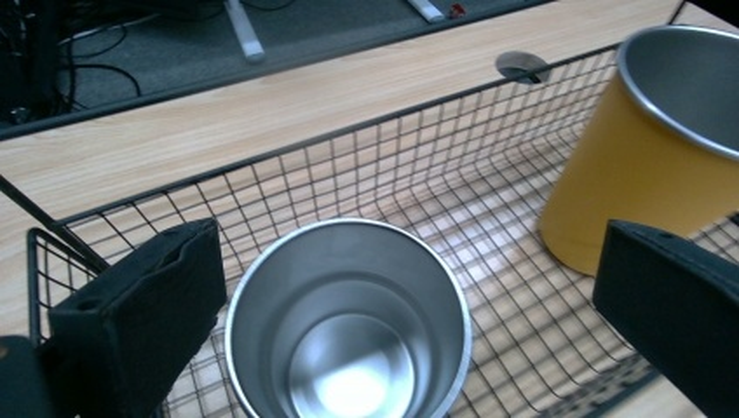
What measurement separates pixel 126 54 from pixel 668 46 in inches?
65.72

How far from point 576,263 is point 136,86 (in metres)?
1.479

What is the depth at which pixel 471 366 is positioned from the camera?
195 millimetres

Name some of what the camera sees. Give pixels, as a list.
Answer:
- bare steel cup [349,321]
- black wire basket [488,183]

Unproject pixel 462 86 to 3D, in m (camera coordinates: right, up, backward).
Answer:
(0.080, 0.106, -0.323)

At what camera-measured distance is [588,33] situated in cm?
37.6

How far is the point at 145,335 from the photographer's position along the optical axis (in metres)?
0.061

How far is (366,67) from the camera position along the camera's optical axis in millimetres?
335

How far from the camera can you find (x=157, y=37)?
1.450 m

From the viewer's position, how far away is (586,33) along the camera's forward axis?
0.376 metres

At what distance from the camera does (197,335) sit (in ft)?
0.249

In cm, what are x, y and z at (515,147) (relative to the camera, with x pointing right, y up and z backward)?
(10.9, 4.7, -28.3)

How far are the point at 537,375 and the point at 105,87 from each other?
155.2cm

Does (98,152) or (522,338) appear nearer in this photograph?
(522,338)

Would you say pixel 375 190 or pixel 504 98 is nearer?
pixel 375 190

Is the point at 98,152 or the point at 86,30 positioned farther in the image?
the point at 86,30

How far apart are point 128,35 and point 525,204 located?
5.662 feet

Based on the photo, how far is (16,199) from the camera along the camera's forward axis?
0.437 ft
